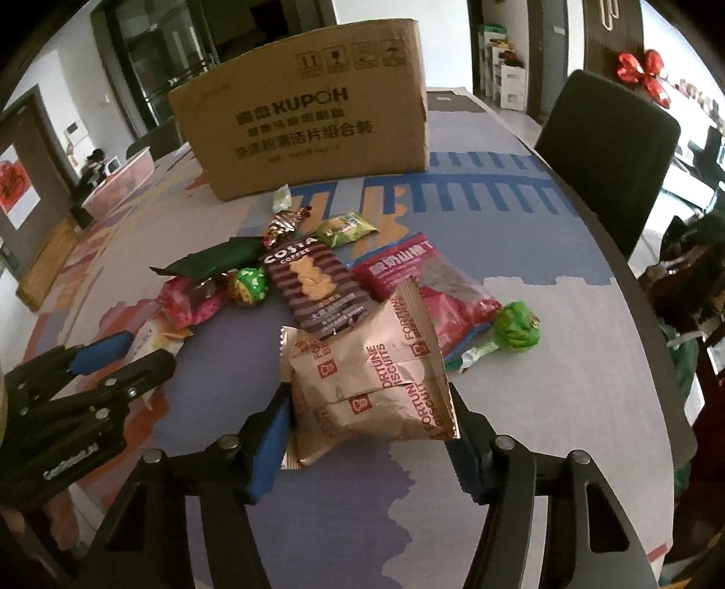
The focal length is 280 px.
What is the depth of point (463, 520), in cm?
9.0
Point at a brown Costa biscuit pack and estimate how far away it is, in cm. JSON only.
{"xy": [323, 295], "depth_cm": 15.6}
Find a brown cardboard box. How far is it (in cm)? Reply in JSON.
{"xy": [331, 103], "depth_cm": 18.1}
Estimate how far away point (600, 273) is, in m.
0.15
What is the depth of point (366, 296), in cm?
15.3
